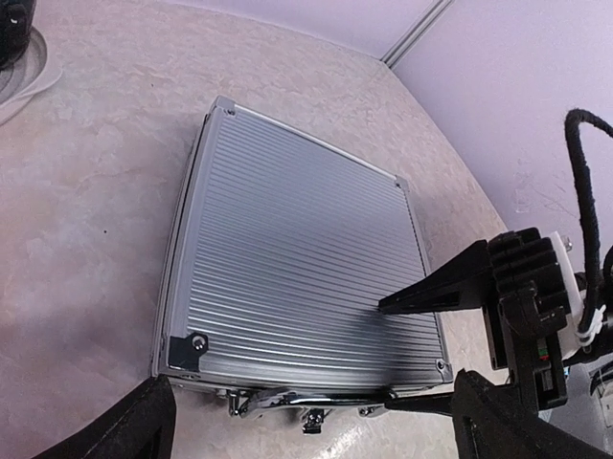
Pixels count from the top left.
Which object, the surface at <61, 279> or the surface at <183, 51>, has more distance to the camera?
That would be the surface at <183, 51>.

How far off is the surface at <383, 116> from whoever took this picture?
It's 57.6 cm away.

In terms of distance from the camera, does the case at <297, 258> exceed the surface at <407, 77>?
no

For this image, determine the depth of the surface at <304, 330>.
Somewhere near 17.8 cm.

